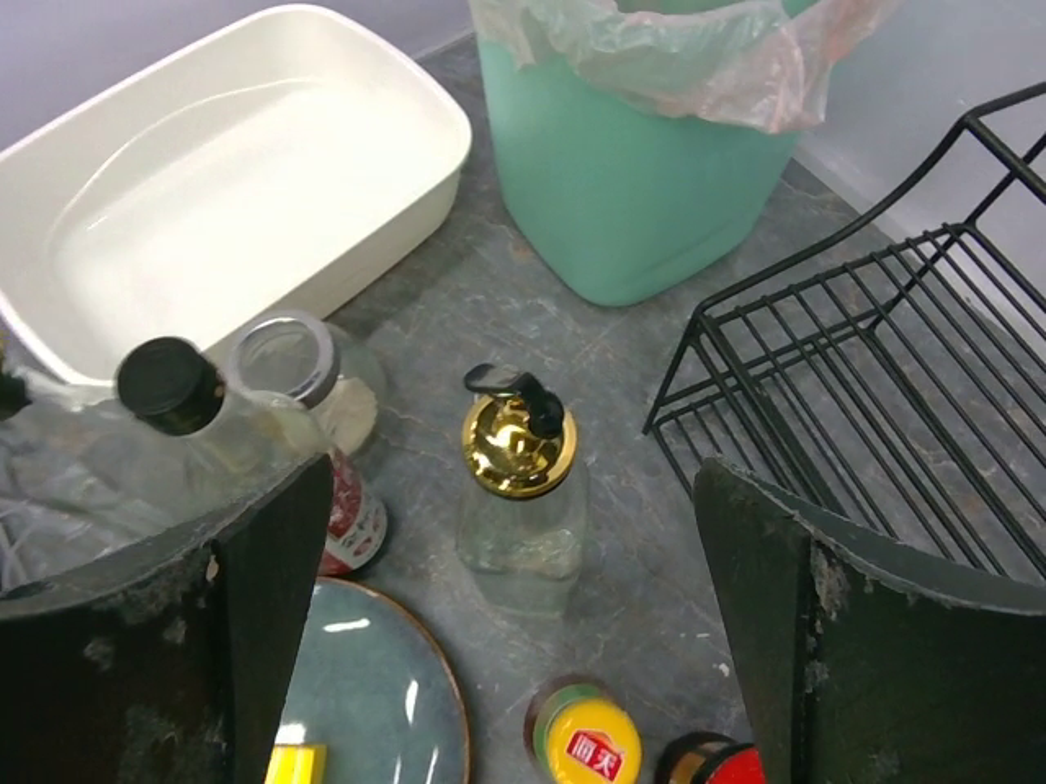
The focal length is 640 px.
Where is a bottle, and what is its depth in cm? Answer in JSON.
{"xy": [291, 355], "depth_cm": 39.3}
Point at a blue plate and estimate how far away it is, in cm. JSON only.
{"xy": [371, 694], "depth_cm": 40.2}
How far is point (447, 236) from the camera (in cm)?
55.7
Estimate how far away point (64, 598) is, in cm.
7.2
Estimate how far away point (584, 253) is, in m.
0.464
